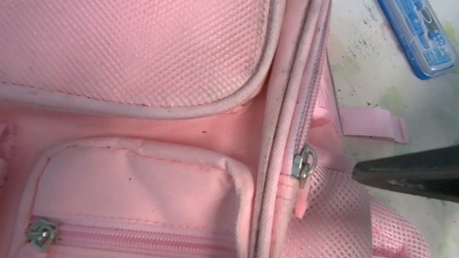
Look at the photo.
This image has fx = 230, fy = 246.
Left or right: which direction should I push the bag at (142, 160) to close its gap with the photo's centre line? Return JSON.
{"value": "right"}

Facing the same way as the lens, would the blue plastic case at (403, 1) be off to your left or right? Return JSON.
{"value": "right"}

